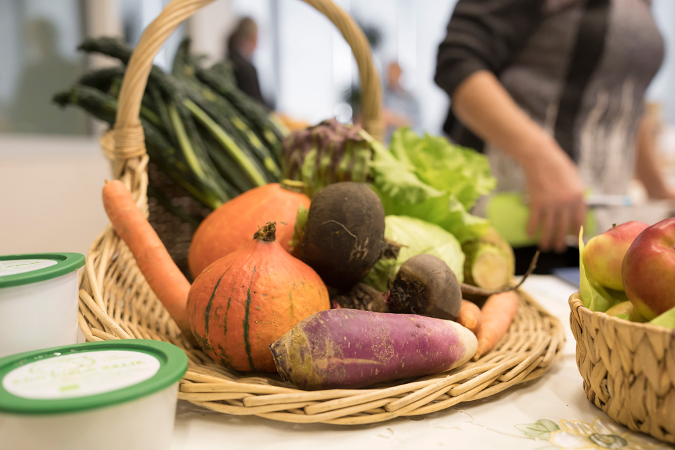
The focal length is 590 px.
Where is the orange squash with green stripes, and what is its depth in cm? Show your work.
Pixel: (252, 302)
Edge pixels: (204, 349), (297, 259)
Size in the image = sqrt((297 - 204)**2 + (349 - 259)**2) = 129 px
Real size ~ 11.6 cm
Depth = focal length * real size / size in the image = 590 * 11.6 / 129 = 53.1 cm
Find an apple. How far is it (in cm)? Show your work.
Pixel: (610, 253)
Edge pixels: (595, 280), (632, 220)
Size in the image = sqrt((632 - 595)**2 + (280 - 220)**2) = 70 px
Real size ~ 6.0 cm
Depth = focal length * real size / size in the image = 590 * 6.0 / 70 = 50.6 cm
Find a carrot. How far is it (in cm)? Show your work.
Pixel: (148, 252)
Edge pixels: (106, 181), (192, 340)
Size in the image = sqrt((192 - 106)**2 + (340 - 181)**2) = 181 px
Real size ~ 19.1 cm
Depth = focal length * real size / size in the image = 590 * 19.1 / 181 = 62.3 cm
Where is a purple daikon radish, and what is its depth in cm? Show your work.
Pixel: (368, 349)
Edge pixels: (273, 355), (476, 341)
Size in the image = sqrt((476 - 273)**2 + (355 - 341)**2) = 203 px
Real size ~ 17.4 cm
Depth = focal length * real size / size in the image = 590 * 17.4 / 203 = 50.6 cm
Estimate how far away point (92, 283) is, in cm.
56.7
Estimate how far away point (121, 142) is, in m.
0.67
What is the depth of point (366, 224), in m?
0.58
